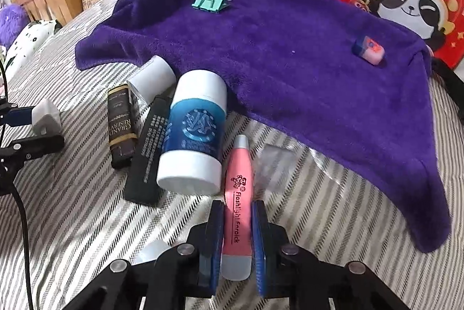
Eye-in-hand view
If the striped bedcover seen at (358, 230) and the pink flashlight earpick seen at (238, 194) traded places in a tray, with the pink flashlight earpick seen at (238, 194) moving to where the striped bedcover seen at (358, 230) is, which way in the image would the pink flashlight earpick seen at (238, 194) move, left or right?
right
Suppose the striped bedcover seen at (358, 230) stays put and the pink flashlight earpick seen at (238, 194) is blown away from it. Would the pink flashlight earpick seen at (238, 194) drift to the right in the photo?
no
